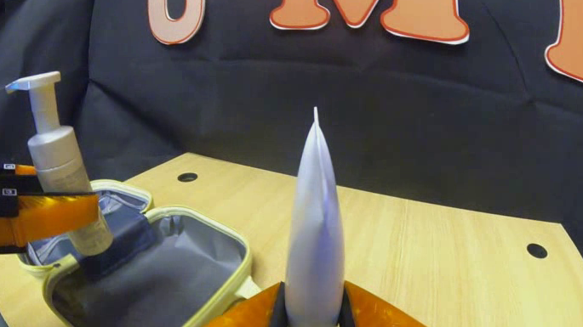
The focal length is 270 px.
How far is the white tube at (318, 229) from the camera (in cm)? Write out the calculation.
Physical size ≈ 2.0 cm
Opposite edges: (291, 227), (343, 232)
Apparent size = √((343 - 291)² + (232 - 227)²) = 52 px
Depth = focal length · physical size / apparent size = 270 · 2.0 / 52 = 10.4 cm
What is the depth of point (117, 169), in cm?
71.3
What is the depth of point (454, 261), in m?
0.406
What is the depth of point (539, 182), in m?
0.431
